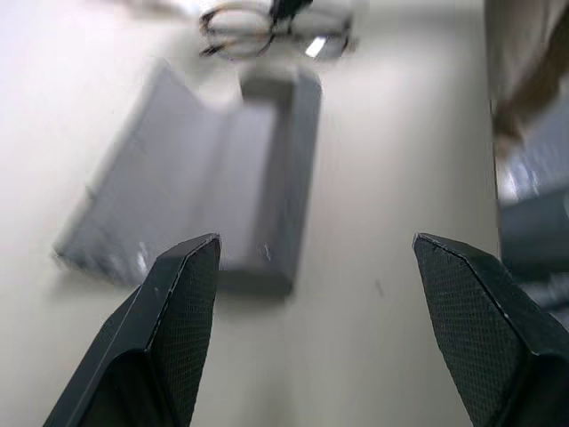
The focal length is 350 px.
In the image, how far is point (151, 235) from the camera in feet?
0.684

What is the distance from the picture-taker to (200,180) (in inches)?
9.06

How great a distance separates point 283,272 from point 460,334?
0.294 feet

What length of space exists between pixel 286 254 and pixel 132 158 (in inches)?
5.80

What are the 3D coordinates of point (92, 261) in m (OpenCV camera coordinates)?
(-0.106, 0.026, 0.193)

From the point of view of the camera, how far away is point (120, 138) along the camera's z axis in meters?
0.261

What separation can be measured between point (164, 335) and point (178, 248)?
1.05 inches

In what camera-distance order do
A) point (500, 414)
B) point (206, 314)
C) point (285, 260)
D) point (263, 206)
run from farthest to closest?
1. point (263, 206)
2. point (285, 260)
3. point (206, 314)
4. point (500, 414)

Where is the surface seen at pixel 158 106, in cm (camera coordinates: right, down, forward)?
(-9.5, -8.2, 26.6)

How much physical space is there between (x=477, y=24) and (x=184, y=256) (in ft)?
1.076

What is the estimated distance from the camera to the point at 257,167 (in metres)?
0.230

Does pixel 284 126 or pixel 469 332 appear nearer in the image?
pixel 469 332

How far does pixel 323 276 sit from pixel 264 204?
5.8 centimetres

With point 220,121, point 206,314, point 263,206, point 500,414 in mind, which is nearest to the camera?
point 500,414

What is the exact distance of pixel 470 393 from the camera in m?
0.071

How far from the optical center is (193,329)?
0.076 m

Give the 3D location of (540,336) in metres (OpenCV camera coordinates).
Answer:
(0.042, 0.020, 0.057)

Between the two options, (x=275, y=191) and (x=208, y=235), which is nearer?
(x=208, y=235)

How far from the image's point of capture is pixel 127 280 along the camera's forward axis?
0.627 ft

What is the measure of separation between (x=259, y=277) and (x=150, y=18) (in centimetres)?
34.2

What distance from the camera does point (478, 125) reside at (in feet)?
0.753

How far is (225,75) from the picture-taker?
0.293m

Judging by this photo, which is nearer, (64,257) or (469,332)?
(469,332)
